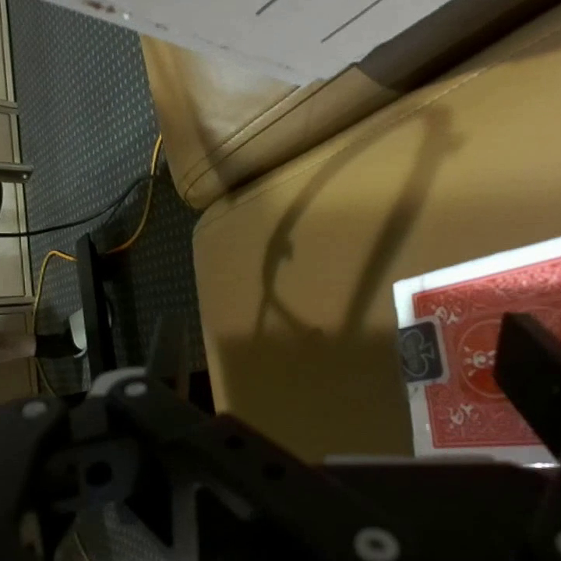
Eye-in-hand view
Estimate the distance from the camera to the sofa seat.

That's 0.219 m.

How far should the jaws open to grab the dark seal?

0.014 m wide.

I want to know how far the dark seal near (421, 352) is from the sofa seat near (531, 163).

Roughly 0.087 m.

Measure the dark seal for me, longest side.

That's around 0.020 m.

